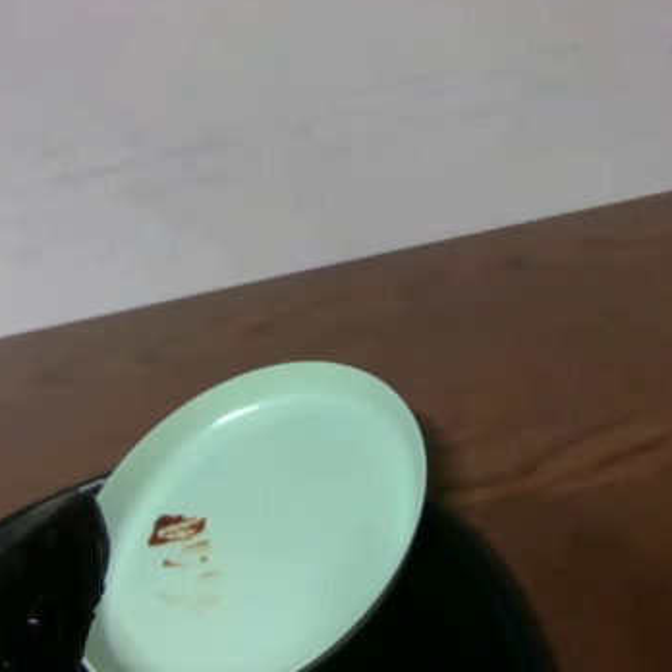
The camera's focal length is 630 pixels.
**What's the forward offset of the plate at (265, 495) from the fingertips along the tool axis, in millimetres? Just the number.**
184

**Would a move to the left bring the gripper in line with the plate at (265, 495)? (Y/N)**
Y.

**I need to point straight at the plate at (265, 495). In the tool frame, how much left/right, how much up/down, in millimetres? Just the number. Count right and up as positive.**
(-74, -144)

